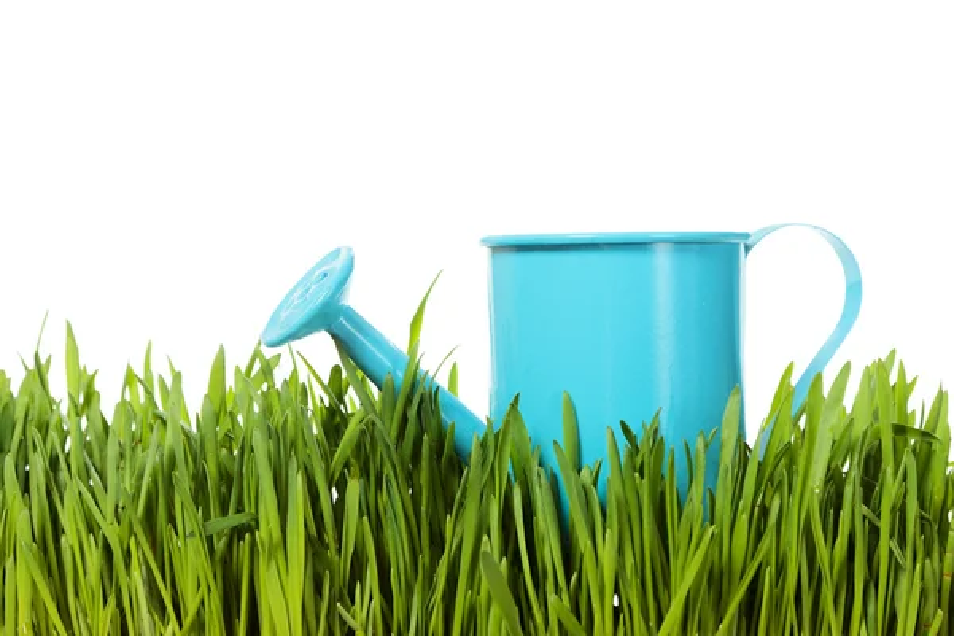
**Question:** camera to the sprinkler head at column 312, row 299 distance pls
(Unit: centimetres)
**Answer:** Estimated at 55.6 cm.

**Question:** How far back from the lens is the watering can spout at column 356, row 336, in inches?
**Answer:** Looks like 22.3 in.

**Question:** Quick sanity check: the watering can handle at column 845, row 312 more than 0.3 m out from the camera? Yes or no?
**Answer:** Yes

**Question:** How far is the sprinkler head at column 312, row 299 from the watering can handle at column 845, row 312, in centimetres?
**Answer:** That's roughly 19.5 cm.

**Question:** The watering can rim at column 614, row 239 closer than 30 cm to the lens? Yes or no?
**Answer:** No

